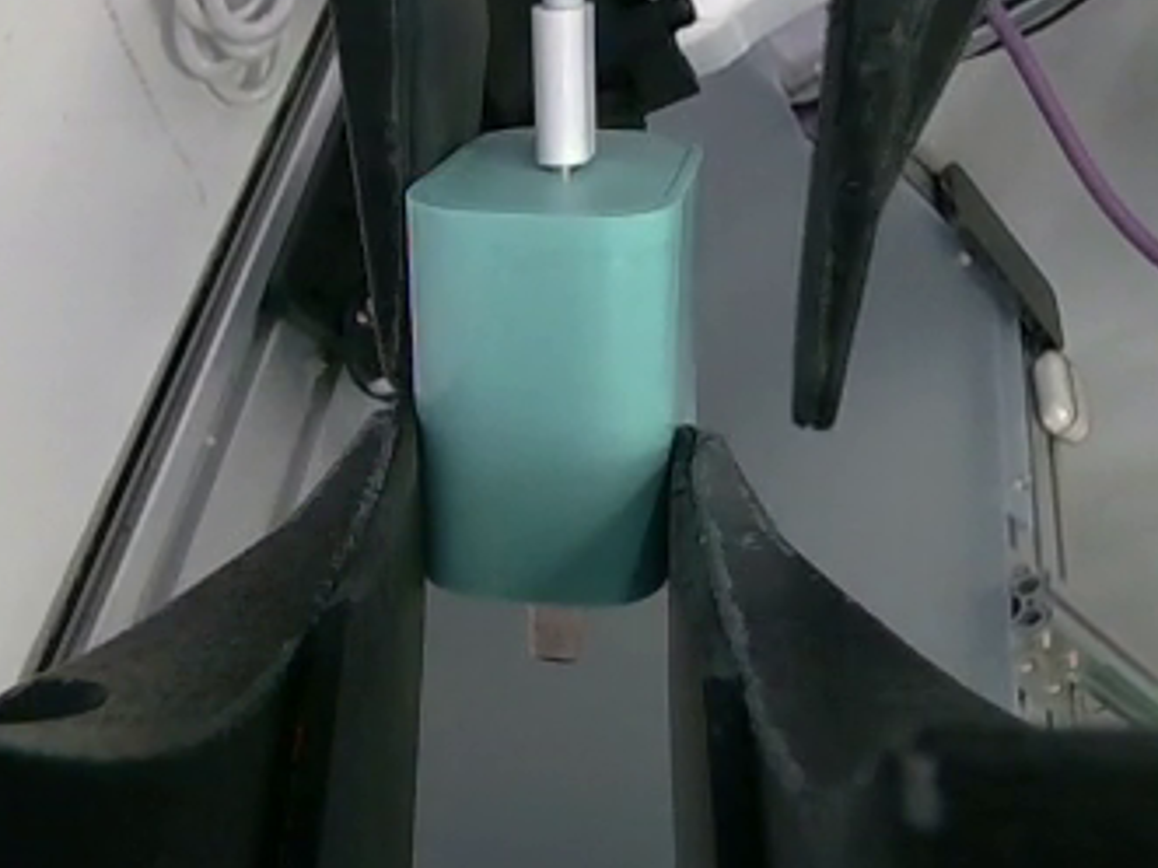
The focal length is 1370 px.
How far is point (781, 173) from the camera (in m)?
0.800
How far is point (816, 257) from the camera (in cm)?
14.3
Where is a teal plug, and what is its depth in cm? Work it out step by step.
Position in the image: (547, 278)
Edges: (413, 364), (689, 371)
Size in the image = √((689 − 413)² + (371 − 364)²) = 276 px
Physical size ≈ 2.8 cm
Distance from the camera = focal length × physical size / size in the image = 1370 × 2.8 / 276 = 13.9 cm
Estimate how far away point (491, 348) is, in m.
0.132
